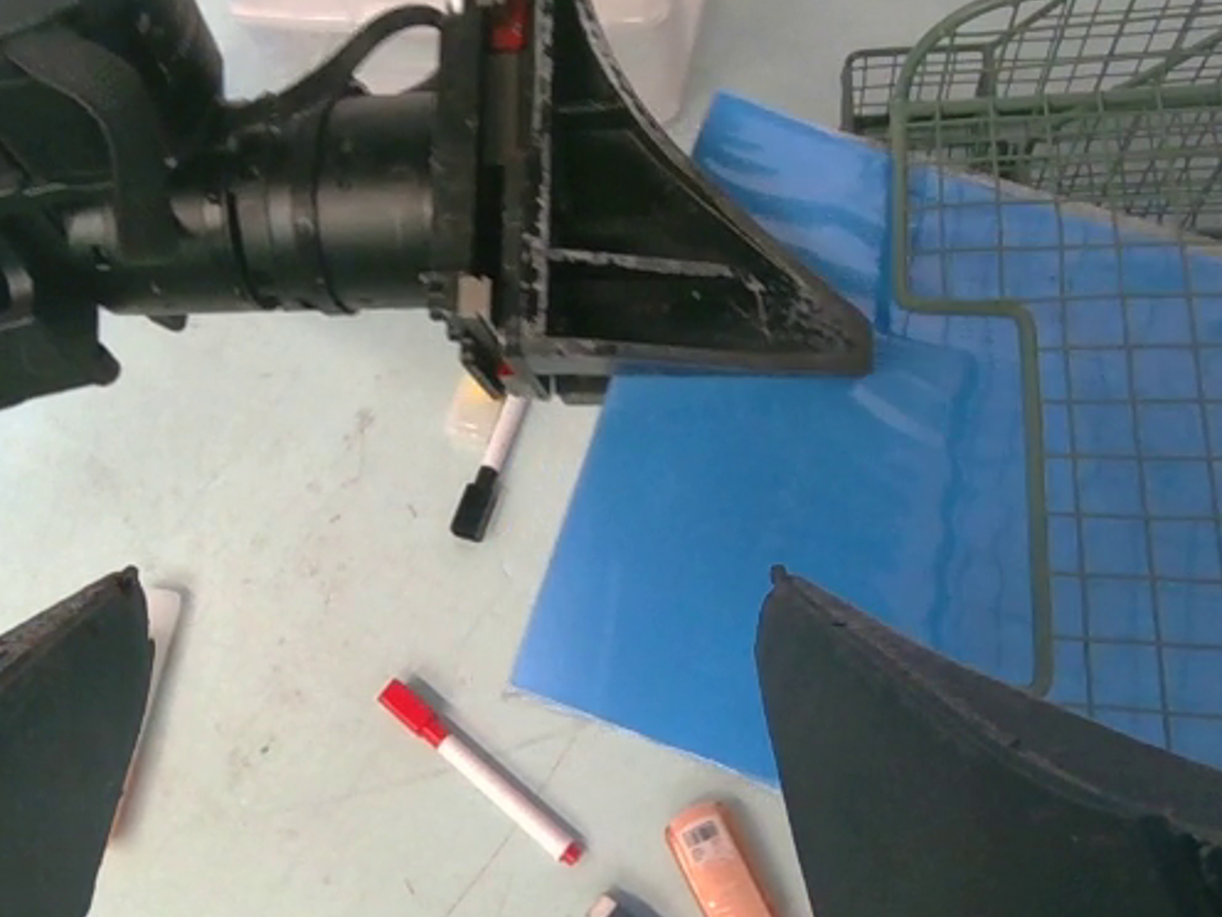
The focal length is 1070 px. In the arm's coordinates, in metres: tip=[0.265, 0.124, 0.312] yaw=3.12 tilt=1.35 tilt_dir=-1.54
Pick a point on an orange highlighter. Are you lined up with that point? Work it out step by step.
Orange highlighter: at (703, 841)
Going straight down, the gripper lands at: (637, 846)
Offset right in the image ≈ 0.026 m
Offset up in the image ≈ -0.001 m
Image right, in the arm's axes = (cos(yaw), sin(yaw)) = (cos(3.12), sin(3.12)) = (-1.000, 0.022)
Image up, in the arm's axes = (-sin(yaw), cos(yaw)) = (-0.022, -1.000)
Move = offset right × image right + offset up × image up = 0.026 × (-1.000, 0.022) + (-0.001) × (-0.022, -1.000) = (-0.026, 0.002) m
Target = tip + move = (0.265, 0.124) + (-0.026, 0.002) = (0.239, 0.126) m
Length of the move = √((-0.026)² + 0.002²) = 0.026 m
Lined up (within 0.02 m)? 0.026 ≥ 0.02, so no
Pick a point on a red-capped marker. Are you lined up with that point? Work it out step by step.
Red-capped marker: at (397, 696)
Going straight down, the gripper lands at: (637, 846)
Offset right in the image ≈ -0.094 m
Offset up in the image ≈ 0.061 m
Image right, in the arm's axes = (cos(yaw), sin(yaw)) = (cos(3.12), sin(3.12)) = (-1.000, 0.022)
Image up, in the arm's axes = (-sin(yaw), cos(yaw)) = (-0.022, -1.000)
Move = offset right × image right + offset up × image up = -0.094 × (-1.000, 0.022) + 0.061 × (-0.022, -1.000) = (0.093, -0.063) m
Target = tip + move = (0.265, 0.124) + (0.093, -0.063) = (0.358, 0.061) m
Length of the move = √(0.093² + (-0.063)²) = 0.112 m
Lined up (within 0.02 m)? 0.112 ≥ 0.02, so no
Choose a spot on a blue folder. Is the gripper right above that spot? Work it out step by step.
Blue folder: at (1146, 479)
Going straight down, the gripper lands at: (637, 846)
Offset right in the image ≈ 0.131 m
Offset up in the image ≈ 0.048 m
Image right, in the arm's axes = (cos(yaw), sin(yaw)) = (cos(3.12), sin(3.12)) = (-1.000, 0.022)
Image up, in the arm's axes = (-sin(yaw), cos(yaw)) = (-0.022, -1.000)
Move = offset right × image right + offset up × image up = 0.131 × (-1.000, 0.022) + 0.048 × (-0.022, -1.000) = (-0.132, -0.045) m
Target = tip + move = (0.265, 0.124) + (-0.132, -0.045) = (0.133, 0.079) m
Length of the move = √((-0.132)² + (-0.045)²) = 0.139 m
Lined up (within 0.02 m)? 0.139 ≥ 0.02, so no
